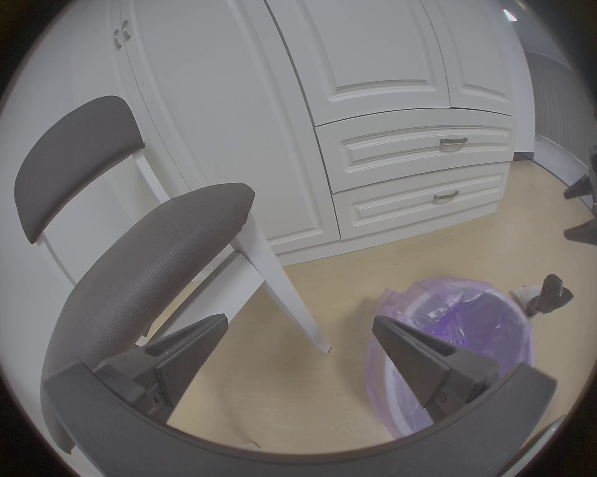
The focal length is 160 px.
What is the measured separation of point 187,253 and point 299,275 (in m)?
0.54

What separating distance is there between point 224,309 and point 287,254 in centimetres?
48.7

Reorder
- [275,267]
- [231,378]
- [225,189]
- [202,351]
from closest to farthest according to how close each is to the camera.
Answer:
[202,351] < [225,189] < [275,267] < [231,378]

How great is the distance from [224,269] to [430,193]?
59.9 centimetres

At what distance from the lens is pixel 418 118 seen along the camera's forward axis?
0.29m

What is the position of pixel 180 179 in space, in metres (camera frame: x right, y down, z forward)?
(-0.364, -0.186, 0.411)

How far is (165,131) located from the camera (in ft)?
1.03

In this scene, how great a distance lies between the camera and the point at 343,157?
37.5 centimetres

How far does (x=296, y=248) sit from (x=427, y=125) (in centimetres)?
55.9

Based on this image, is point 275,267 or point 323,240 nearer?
point 275,267

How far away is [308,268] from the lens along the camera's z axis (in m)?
0.61

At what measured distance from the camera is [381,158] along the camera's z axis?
0.37 meters

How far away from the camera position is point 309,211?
1.589 feet

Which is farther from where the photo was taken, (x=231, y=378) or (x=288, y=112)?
(x=231, y=378)

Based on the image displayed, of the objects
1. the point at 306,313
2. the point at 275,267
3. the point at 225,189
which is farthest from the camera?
the point at 306,313

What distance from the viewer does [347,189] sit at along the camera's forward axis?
43.4cm

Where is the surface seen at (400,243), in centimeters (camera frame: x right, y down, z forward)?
(39.1, 1.4, 55.0)

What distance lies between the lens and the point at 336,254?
60.8 cm

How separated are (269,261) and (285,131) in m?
0.34

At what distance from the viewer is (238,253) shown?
138mm

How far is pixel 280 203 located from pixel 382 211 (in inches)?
12.61

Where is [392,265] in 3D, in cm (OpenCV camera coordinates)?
(32.0, 9.0, 49.7)

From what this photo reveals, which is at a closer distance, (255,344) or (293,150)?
(293,150)
